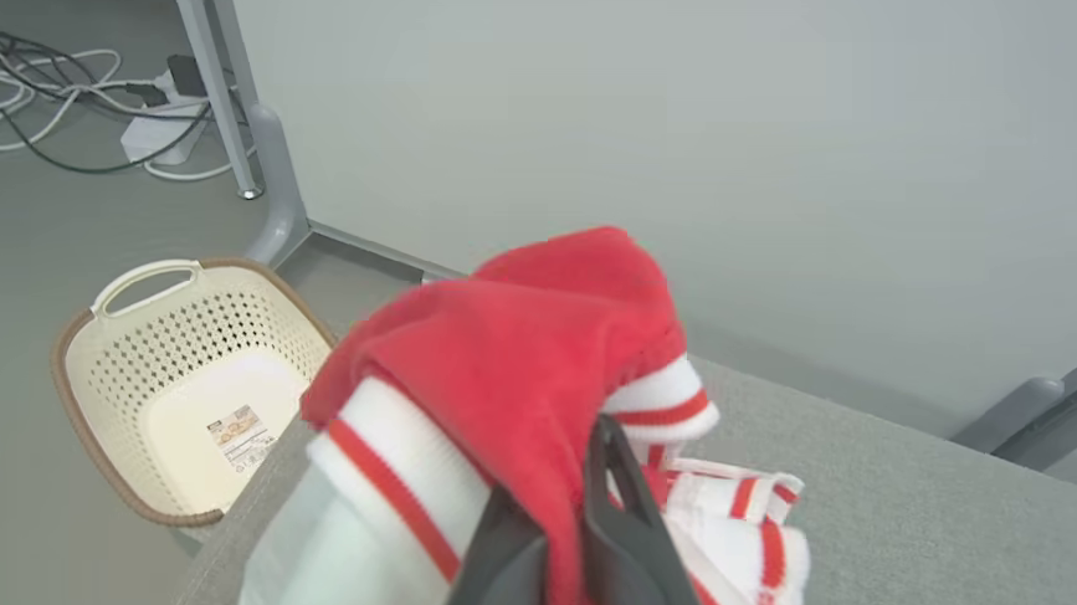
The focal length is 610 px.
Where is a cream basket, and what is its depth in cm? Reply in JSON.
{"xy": [216, 323], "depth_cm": 74.6}
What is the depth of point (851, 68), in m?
0.49
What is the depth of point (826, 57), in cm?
49.4
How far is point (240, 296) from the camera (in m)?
0.74
